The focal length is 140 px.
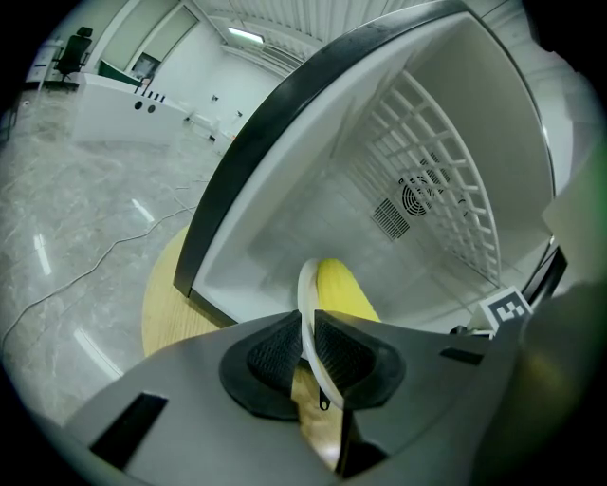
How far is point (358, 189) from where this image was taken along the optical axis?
25.7 centimetres

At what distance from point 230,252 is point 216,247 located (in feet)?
0.090

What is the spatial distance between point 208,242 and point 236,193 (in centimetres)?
4.0

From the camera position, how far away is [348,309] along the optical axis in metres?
0.126

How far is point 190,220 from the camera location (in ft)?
3.387

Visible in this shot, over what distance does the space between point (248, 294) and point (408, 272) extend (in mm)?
361

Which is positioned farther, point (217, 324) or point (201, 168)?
point (201, 168)

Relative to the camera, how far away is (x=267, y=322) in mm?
85

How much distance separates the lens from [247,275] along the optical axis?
153 millimetres

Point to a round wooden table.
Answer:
[171,305]

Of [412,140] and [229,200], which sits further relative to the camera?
[412,140]

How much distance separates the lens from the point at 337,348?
80 mm

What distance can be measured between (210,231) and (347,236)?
0.260 metres

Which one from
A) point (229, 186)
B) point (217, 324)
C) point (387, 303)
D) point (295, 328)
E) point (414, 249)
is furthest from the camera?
point (387, 303)

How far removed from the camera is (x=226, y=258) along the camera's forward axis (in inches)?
4.41

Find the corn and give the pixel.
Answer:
(342, 290)

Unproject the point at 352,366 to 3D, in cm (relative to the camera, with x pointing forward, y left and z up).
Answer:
(6.4, -2.7, -7.1)

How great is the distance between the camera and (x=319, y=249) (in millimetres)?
306

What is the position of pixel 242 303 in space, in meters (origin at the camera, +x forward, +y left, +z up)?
(0.127, 0.061, -0.060)
